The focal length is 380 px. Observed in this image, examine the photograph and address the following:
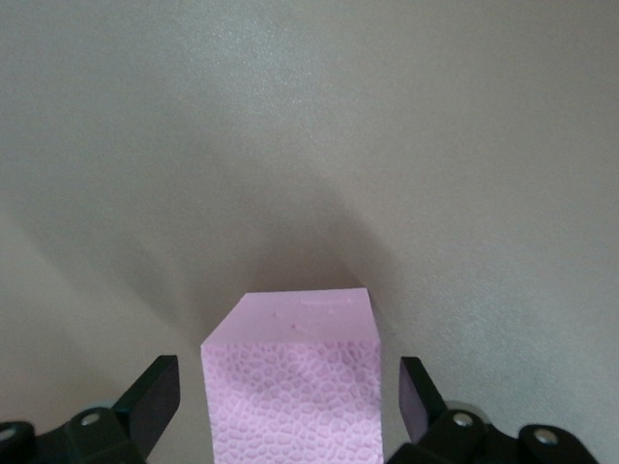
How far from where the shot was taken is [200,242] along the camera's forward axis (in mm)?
185

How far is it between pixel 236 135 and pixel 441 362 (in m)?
0.15

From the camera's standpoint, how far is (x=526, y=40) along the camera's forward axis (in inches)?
6.43

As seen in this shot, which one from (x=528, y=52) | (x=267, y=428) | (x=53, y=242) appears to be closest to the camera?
(x=267, y=428)

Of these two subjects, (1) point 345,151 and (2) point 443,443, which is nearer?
(2) point 443,443

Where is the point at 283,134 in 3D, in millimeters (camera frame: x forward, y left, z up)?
(176, 13, 48)

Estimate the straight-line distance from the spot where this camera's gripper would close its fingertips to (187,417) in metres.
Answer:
0.07

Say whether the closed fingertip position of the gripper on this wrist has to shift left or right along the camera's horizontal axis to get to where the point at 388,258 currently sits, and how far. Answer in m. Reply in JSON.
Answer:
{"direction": "right", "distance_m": 0.047}

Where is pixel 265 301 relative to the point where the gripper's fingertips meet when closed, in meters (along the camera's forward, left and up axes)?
(0.006, 0.011, 0.033)

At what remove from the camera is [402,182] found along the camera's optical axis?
175 millimetres

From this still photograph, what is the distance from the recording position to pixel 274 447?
0.417 feet

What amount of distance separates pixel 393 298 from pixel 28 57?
0.21 m

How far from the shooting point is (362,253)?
0.18m

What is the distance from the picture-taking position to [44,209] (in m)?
0.19

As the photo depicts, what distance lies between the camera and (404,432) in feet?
0.62

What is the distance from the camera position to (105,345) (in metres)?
0.20

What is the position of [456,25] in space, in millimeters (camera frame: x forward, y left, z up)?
(165, -64, 93)

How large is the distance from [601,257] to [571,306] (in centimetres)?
2.6

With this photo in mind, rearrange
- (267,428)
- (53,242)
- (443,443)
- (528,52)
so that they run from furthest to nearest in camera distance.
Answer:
(53,242) → (528,52) → (267,428) → (443,443)

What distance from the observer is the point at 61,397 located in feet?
0.66

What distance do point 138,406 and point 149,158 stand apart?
0.12 meters

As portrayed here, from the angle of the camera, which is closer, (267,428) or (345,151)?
(267,428)

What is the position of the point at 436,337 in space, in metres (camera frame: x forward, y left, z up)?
(0.182, -0.061, -0.050)

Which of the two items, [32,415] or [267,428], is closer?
[267,428]

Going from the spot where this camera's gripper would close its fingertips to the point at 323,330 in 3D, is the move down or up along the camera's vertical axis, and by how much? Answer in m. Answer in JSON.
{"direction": "up", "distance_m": 0.029}

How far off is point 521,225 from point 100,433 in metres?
0.18

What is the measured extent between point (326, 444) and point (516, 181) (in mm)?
138
